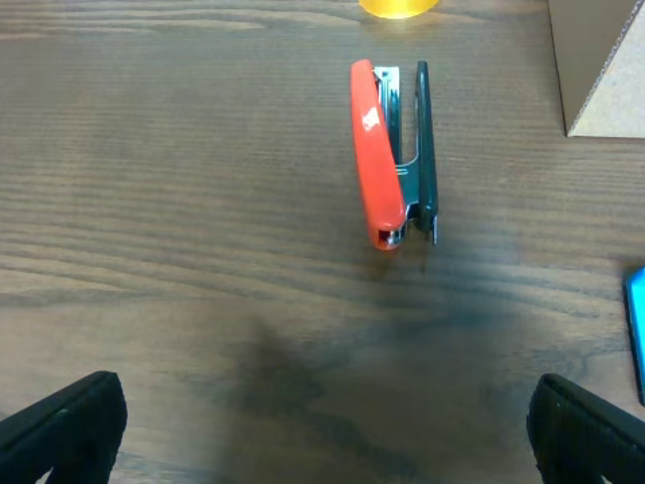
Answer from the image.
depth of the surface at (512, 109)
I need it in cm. 22.3 cm
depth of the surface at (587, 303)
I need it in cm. 17.4 cm
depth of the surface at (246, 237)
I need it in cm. 20.7 cm
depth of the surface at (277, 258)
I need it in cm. 20.0 cm
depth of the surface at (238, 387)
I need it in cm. 17.5 cm
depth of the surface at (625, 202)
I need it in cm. 19.3 cm
